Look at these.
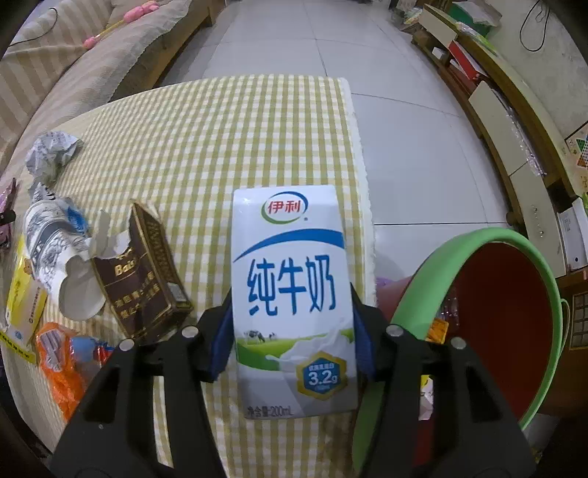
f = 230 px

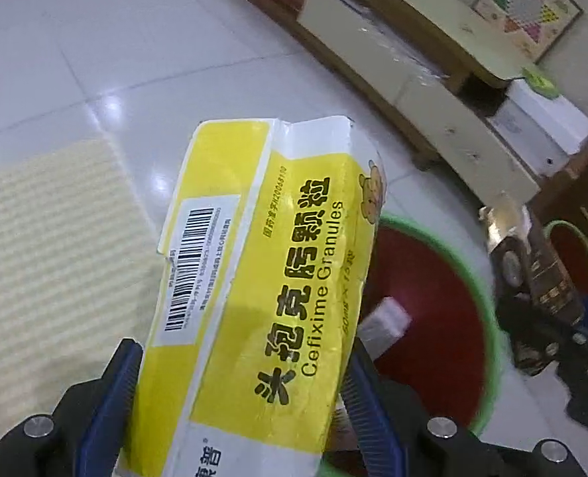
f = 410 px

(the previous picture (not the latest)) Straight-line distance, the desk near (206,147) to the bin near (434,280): 17.8 centimeters.
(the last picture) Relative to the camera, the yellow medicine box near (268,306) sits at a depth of 9.6 centimeters.
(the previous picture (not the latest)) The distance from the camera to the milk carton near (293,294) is 9.2 centimeters.
